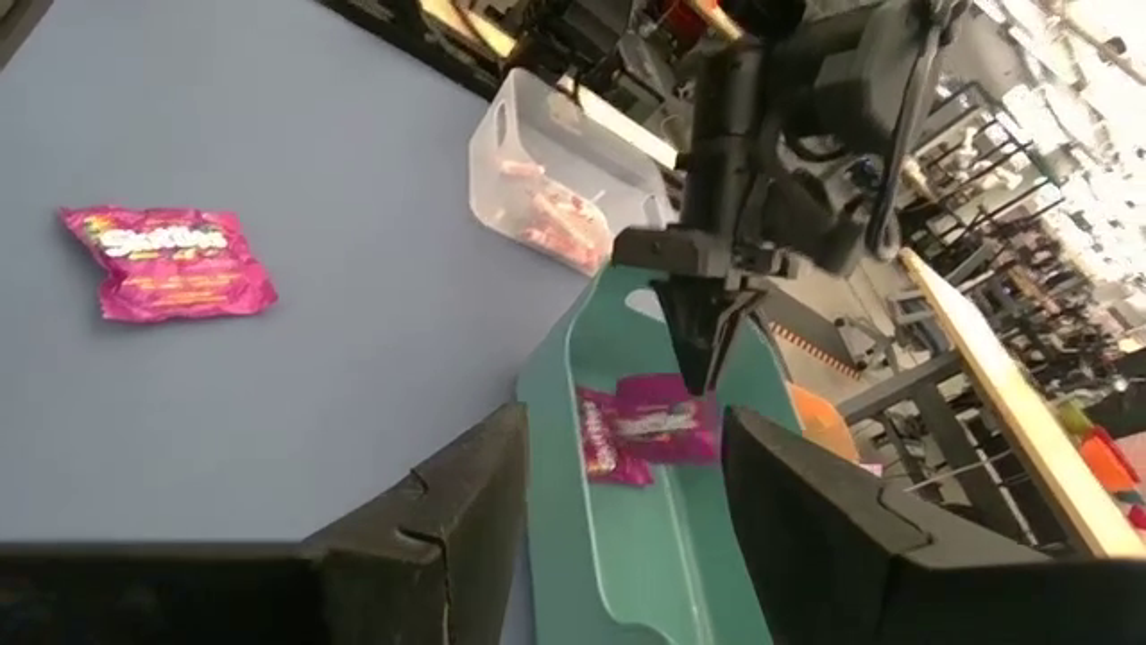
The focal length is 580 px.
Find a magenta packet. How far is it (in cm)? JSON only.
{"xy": [615, 466], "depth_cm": 43.0}
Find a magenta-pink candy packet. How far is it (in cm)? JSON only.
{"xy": [172, 251], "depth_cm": 29.5}
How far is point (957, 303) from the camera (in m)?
2.205
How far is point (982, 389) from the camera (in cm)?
181.3
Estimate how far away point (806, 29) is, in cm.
29.3
